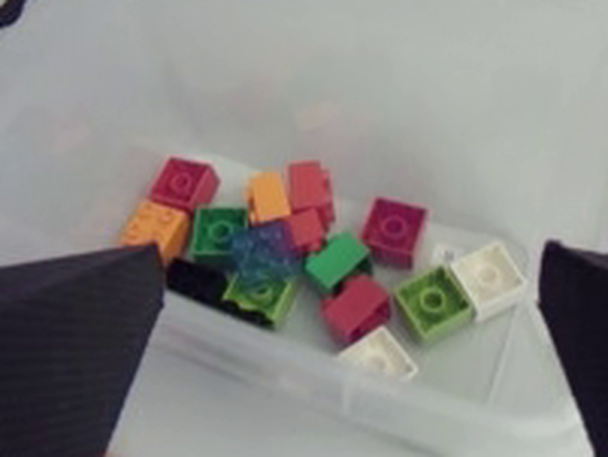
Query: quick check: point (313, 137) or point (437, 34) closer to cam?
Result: point (437, 34)
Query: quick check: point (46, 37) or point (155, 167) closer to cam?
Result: point (46, 37)
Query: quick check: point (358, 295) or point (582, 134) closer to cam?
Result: point (582, 134)
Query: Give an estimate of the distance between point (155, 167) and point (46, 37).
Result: 0.132 m
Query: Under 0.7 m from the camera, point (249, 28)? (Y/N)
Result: Y
